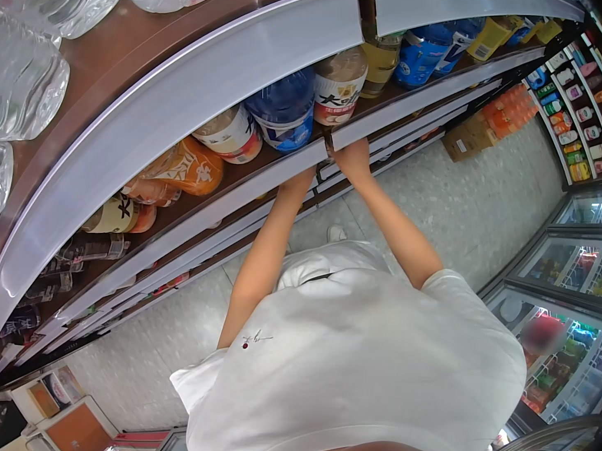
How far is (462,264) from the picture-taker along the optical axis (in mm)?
1344

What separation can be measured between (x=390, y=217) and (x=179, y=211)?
1.126ft

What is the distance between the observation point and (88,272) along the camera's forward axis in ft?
1.152

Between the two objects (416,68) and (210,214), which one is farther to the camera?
(210,214)

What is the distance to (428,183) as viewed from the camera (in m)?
1.347

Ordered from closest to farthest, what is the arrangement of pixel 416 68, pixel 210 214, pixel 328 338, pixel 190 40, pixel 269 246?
pixel 190 40
pixel 328 338
pixel 416 68
pixel 210 214
pixel 269 246

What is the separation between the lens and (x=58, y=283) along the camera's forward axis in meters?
0.297

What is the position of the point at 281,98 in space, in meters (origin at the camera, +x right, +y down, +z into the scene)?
(-0.015, -0.114, 0.207)

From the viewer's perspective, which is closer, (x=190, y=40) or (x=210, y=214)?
(x=190, y=40)

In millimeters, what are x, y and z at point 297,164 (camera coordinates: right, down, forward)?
(-4, -90, 370)

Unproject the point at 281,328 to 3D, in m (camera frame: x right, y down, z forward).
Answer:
(-0.021, 0.121, 0.283)

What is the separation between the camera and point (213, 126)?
224 mm

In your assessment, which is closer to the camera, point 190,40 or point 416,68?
point 190,40

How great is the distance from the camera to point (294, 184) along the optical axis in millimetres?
450

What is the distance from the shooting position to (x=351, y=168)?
0.437m

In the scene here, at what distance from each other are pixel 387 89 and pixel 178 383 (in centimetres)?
50.4

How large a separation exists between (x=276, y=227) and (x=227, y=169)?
0.139 meters

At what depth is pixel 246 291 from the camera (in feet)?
1.298

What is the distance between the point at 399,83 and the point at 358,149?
0.147 meters

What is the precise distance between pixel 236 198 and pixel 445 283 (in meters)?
0.343

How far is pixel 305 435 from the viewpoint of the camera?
161 millimetres

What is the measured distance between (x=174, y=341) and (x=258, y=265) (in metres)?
1.402

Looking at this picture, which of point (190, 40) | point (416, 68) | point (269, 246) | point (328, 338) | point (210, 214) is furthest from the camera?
point (269, 246)
